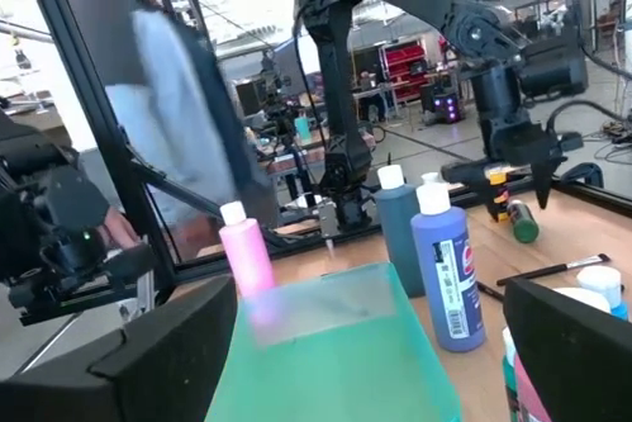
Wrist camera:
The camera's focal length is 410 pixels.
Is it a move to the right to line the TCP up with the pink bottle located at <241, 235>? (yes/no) no
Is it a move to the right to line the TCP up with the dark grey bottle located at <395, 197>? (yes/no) yes
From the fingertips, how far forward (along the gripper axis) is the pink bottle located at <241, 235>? 36.9 cm
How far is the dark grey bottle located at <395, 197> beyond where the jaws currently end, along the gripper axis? 35.7 cm
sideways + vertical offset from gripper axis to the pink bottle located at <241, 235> 12.7 cm left / 13.2 cm down
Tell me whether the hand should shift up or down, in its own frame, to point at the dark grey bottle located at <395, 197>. down
